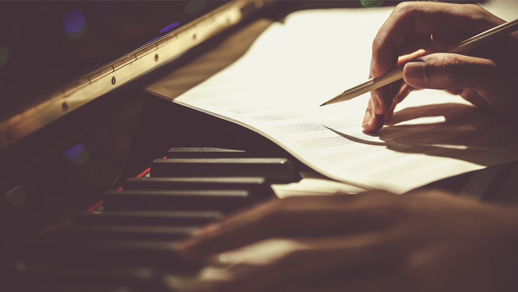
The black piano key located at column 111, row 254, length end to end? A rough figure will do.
Based on the photo, the length of the black piano key located at column 111, row 254 is estimated at 9 cm.

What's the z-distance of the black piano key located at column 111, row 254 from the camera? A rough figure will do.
In camera coordinates, the black piano key located at column 111, row 254 has a depth of 26 cm.

